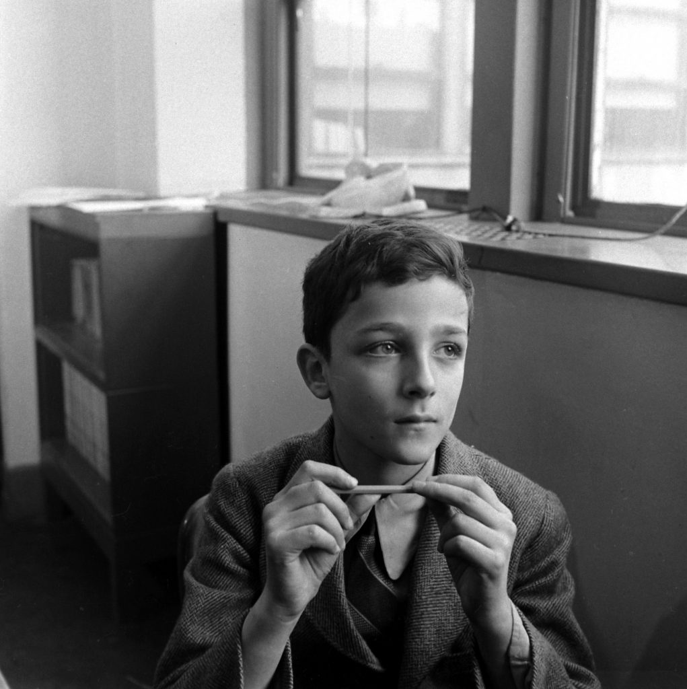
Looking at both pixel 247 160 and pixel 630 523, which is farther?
pixel 247 160

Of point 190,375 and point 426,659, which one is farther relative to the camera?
point 190,375

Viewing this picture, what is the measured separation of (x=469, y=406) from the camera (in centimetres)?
124

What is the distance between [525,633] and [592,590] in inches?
15.1

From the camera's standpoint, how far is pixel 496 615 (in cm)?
76

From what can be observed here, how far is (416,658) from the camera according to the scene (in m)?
0.81

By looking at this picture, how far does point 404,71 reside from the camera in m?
2.02

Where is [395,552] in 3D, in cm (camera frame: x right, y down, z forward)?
(5, 20, 84)

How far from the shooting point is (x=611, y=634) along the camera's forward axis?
43.6 inches

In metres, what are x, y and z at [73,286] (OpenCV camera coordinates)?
(-0.73, -0.16, 2.43)

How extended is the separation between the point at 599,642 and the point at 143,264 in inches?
49.6

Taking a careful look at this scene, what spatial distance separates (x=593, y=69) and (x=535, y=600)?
0.97m

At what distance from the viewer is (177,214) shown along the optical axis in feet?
6.45

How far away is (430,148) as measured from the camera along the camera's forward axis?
1934 mm

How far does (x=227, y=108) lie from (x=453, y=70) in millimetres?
526

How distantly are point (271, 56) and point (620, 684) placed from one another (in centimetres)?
154

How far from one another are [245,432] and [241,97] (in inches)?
35.1

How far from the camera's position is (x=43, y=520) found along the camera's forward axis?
2191 millimetres

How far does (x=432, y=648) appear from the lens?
2.67ft

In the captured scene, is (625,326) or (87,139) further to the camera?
(87,139)

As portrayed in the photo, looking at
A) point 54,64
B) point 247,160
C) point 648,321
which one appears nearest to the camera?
point 648,321

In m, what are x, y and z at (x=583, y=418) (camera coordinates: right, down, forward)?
(0.30, 0.09, 1.11)

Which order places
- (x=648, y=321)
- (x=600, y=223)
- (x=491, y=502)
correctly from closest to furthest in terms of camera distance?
1. (x=491, y=502)
2. (x=648, y=321)
3. (x=600, y=223)
